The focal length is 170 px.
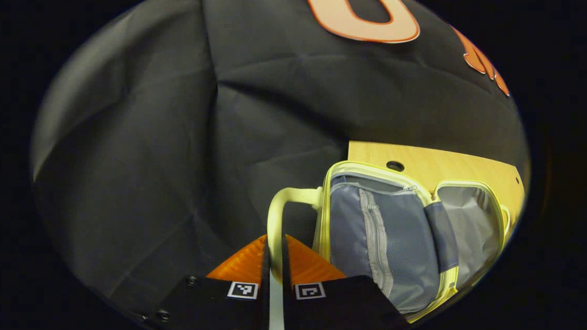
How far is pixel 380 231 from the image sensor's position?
5.57 inches

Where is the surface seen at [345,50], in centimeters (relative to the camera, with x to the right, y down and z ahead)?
(7.2, -16.8, 16.0)

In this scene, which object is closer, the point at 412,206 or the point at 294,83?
the point at 412,206

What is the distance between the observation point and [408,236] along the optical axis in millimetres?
126

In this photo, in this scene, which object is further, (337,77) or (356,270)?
(337,77)

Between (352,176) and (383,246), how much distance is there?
106mm

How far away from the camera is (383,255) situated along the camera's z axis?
0.119m

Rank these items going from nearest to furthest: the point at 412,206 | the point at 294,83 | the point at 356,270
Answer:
the point at 356,270 → the point at 412,206 → the point at 294,83

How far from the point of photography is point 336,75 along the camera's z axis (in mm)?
194

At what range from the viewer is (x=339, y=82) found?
7.84 inches

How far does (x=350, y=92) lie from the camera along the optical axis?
207mm

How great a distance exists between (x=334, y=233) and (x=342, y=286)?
9.8 centimetres

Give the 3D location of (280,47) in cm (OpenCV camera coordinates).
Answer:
(-1.3, -18.9, 18.1)

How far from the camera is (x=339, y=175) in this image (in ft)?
0.674

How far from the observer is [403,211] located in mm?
156

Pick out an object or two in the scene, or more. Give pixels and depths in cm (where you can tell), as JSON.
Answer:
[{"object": "small suitcase", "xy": [387, 228], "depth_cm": 14.2}, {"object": "wooden table", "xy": [444, 166]}]

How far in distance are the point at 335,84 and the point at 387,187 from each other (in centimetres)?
17.1

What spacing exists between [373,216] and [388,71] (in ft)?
0.677
